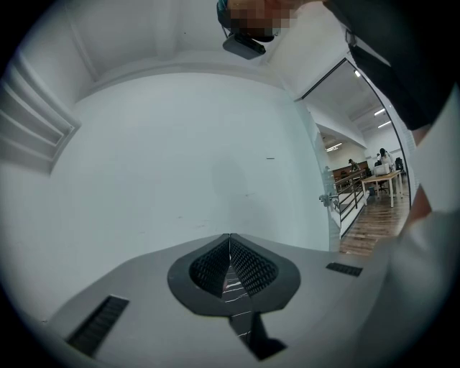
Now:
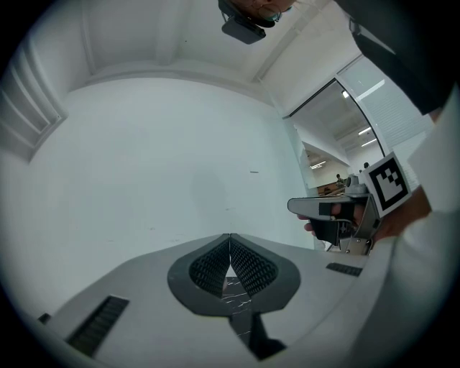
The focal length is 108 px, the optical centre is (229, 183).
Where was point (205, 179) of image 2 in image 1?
[224, 169]
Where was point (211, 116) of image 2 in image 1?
[223, 106]
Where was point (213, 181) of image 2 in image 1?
[232, 170]
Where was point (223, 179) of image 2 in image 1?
[241, 167]
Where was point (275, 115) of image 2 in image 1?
[287, 98]
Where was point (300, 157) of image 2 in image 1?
[314, 141]
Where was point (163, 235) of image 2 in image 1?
[190, 222]
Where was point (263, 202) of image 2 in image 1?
[280, 187]
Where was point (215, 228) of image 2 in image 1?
[237, 214]
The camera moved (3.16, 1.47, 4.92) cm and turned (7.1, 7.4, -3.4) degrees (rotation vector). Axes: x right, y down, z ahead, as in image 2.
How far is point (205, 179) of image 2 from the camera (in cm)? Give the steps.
Match in image 1: (224, 169)
Lens distortion: small
With the camera's turn undone = (224, 169) rotated by (-7.1, -7.4, 3.4) degrees = (210, 182)
Shift in x = 210 − 205 = 5 px, too small to triangulate
Depth by eye ≈ 71.0 cm
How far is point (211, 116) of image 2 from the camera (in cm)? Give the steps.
Match in image 1: (223, 106)
Lens distortion: too large to triangulate
Depth by eye ≈ 85.0 cm
